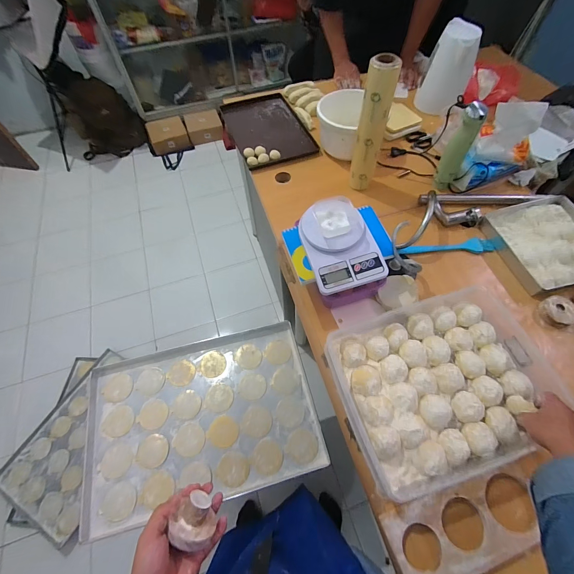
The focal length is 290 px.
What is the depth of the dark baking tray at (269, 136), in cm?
99.2
